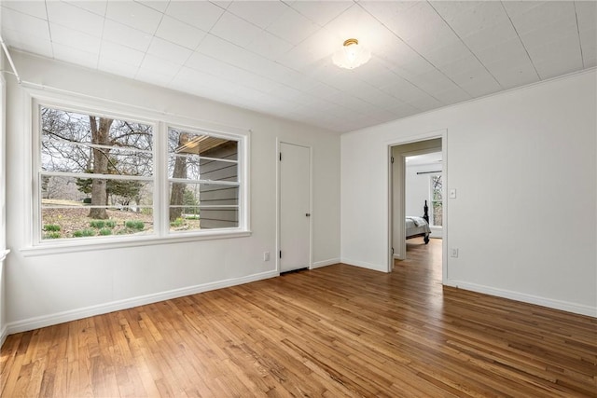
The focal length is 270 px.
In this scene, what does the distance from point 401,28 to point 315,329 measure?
2.54 m

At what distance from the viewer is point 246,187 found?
3.76m

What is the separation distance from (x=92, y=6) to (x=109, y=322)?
258 cm

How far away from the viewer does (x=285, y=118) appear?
4156mm

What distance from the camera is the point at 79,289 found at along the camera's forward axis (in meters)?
2.59

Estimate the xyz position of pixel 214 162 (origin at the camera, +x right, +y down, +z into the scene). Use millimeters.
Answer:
(-1124, -484, 3578)

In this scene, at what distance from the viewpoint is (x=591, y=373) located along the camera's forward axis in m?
1.78

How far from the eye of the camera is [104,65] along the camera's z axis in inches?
101

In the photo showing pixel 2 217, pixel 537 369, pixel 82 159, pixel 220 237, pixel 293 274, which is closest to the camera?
pixel 537 369

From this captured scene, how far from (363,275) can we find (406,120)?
8.06 ft

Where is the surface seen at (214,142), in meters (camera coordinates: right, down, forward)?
(-1.13, -0.76, 3.60)

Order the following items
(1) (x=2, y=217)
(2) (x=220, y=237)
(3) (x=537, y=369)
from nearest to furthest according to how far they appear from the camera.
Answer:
1. (3) (x=537, y=369)
2. (1) (x=2, y=217)
3. (2) (x=220, y=237)

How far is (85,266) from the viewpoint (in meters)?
2.62

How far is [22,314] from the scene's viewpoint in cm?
234

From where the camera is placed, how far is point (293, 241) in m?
4.36

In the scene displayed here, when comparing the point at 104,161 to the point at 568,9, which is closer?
the point at 568,9

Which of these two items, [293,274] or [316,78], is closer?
[316,78]

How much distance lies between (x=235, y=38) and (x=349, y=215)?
3.52m

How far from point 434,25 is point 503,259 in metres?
2.74

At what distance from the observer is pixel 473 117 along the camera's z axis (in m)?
3.40

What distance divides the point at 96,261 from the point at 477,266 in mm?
4325

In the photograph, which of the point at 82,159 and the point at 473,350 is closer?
the point at 473,350

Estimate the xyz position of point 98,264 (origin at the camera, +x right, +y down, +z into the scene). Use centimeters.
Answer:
(-200, 65, 268)
